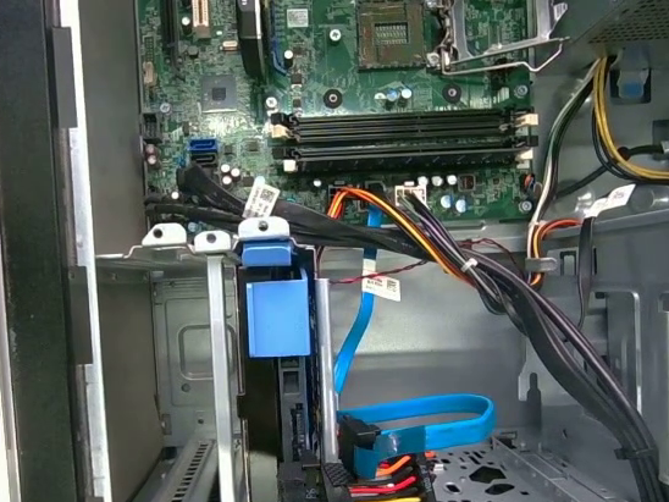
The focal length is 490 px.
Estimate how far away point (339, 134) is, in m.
0.297
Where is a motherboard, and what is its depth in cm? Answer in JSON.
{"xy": [315, 97], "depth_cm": 30.3}
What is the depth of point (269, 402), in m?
0.173
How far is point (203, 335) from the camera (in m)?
0.321
